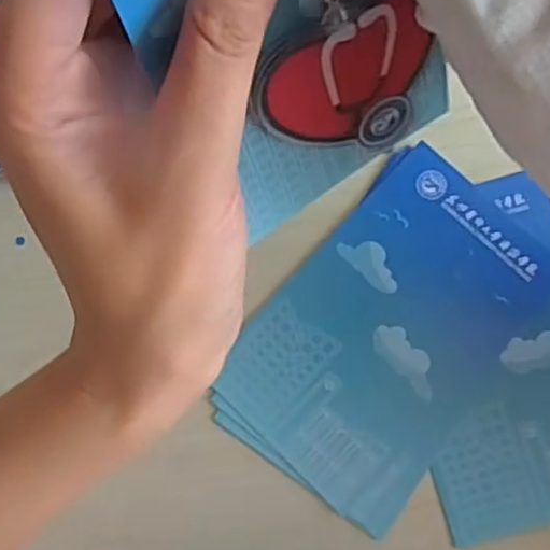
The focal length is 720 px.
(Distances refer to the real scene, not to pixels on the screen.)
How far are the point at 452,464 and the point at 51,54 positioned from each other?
226mm

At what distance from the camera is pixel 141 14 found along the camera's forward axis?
0.15 metres

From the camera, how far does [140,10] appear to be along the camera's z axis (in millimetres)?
145

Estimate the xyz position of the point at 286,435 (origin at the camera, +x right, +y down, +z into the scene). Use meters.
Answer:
(0.004, 0.064, 0.298)

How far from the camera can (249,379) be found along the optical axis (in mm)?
299

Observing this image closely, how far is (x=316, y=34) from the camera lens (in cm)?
17.0

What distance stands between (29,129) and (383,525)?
0.711ft

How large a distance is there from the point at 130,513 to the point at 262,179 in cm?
16.9

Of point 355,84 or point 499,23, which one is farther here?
point 355,84

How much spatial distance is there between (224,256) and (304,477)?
0.16 meters

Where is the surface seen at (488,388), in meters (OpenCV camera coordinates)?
(0.084, 0.044, 0.299)

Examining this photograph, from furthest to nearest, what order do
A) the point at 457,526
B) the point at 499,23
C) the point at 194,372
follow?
the point at 457,526 > the point at 194,372 > the point at 499,23

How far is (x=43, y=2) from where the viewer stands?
13.5 cm

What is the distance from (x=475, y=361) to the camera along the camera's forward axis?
30.0cm

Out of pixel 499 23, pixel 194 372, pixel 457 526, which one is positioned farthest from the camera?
pixel 457 526

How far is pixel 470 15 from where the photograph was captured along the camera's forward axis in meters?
0.14

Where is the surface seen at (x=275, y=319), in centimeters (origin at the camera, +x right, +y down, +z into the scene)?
(-0.1, 1.8, 30.1)

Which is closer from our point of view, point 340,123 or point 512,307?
point 340,123

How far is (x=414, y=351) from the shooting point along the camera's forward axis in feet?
0.98

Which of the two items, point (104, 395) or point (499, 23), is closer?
point (499, 23)

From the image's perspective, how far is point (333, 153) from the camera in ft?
0.68

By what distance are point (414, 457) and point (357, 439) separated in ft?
0.07

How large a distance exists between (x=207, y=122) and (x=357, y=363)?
6.82 inches
